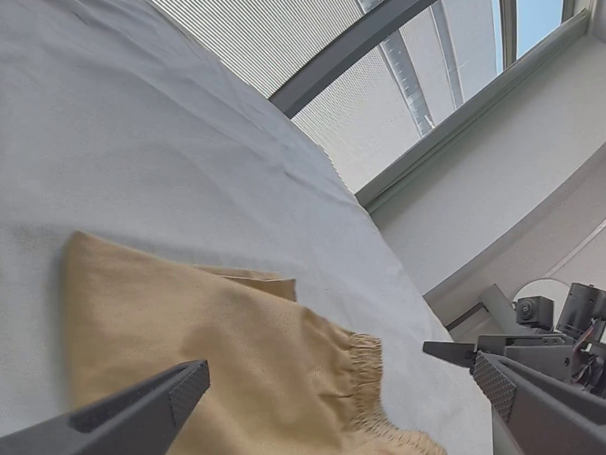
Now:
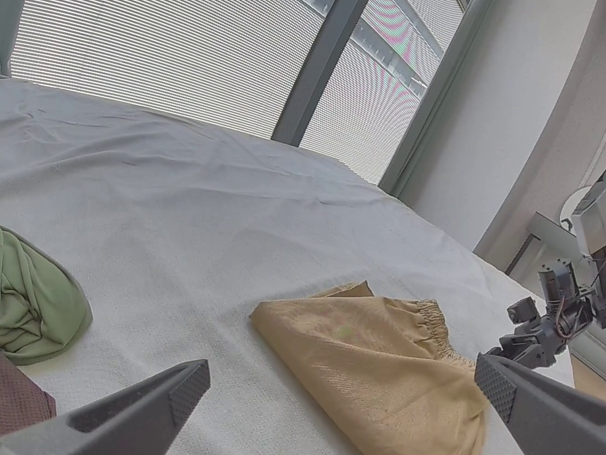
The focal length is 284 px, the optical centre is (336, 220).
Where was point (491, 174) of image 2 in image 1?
[466, 231]
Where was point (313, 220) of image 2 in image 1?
[264, 184]
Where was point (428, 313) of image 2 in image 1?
[362, 357]
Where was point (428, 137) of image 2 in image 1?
[420, 171]
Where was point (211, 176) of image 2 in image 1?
[168, 80]
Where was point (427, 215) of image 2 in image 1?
[391, 243]
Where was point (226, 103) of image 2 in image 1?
[235, 42]
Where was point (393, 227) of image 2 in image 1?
[353, 237]
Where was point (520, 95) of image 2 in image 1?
[524, 168]
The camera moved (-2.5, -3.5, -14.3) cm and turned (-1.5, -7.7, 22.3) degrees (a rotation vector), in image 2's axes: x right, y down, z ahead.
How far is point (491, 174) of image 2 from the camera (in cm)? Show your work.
Match in image 1: (466, 231)
Lens distortion: too large to triangulate
Estimated depth ~ 187.4 cm
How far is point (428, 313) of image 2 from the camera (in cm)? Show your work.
Match in image 1: (362, 357)
Lens distortion: too large to triangulate
Estimated depth ~ 38.3 cm
